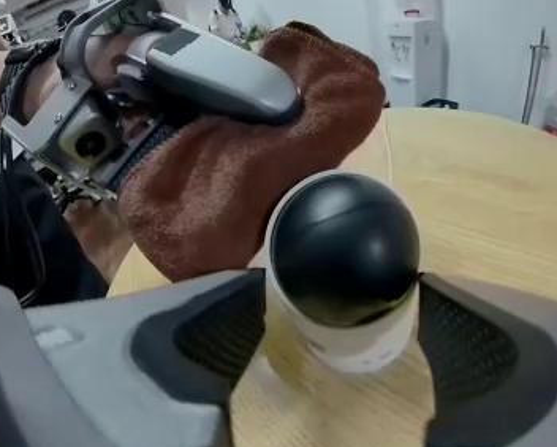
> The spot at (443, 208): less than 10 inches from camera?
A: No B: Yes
B
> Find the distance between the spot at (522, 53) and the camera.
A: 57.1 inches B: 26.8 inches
B
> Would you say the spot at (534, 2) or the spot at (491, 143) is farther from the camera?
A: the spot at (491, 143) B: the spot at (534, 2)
B
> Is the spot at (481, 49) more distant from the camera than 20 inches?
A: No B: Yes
B
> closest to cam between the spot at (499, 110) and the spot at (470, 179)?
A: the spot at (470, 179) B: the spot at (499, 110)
A
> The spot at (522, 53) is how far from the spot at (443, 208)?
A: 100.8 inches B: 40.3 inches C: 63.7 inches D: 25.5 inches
C
